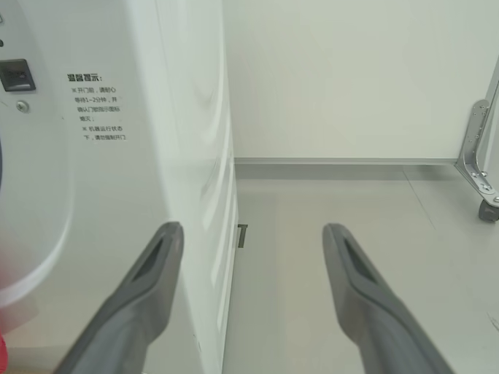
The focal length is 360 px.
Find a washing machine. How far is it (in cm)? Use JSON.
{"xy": [17, 53], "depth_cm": 23.1}
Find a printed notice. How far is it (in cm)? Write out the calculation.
Position in the image: (98, 103)
Edges: (88, 73), (109, 142)
Span in the image = sqrt((109 - 88)^2 + (142 - 73)^2) = 72 px
Real span ≈ 4.5 cm
Depth = focal length * real span / span in the image = 360 * 4.5 / 72 = 22.5 cm
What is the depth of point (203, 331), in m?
0.415
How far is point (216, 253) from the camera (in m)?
0.510
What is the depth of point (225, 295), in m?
0.600
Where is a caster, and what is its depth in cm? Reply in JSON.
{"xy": [490, 212], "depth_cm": 84.0}
